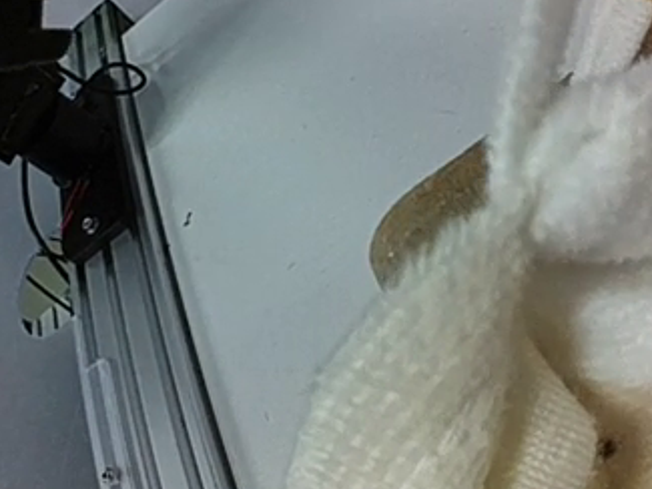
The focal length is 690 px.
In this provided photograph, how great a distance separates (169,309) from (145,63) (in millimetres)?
282

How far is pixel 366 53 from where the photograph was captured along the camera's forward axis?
1.522 feet

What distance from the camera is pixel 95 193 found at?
53.4 cm

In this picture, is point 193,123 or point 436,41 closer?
point 436,41

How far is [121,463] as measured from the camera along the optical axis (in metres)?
0.407

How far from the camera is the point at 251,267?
1.429 feet

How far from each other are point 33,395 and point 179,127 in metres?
0.243

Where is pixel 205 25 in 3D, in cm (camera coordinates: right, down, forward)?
(-10.9, -19.7, 59.4)

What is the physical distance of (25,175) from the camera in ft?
1.901

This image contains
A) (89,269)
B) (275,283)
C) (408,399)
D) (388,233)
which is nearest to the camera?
(408,399)

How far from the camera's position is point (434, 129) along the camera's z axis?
0.403 metres

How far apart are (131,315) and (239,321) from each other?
0.089 metres

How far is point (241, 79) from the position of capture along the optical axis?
0.527 metres

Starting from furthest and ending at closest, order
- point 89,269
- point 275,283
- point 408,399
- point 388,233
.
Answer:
point 89,269 > point 275,283 > point 388,233 > point 408,399

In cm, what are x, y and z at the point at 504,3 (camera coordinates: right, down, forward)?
(11.5, -15.4, 41.4)

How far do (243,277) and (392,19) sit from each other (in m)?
0.206

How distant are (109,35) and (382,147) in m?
0.372

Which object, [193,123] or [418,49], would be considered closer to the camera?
[418,49]

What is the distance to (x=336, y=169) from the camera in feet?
1.420

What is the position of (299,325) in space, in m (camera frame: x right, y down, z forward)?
(-0.015, 0.047, 0.397)

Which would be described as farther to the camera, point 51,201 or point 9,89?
point 51,201

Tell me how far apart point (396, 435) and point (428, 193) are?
0.150 metres

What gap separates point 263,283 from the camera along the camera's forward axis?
0.425 m
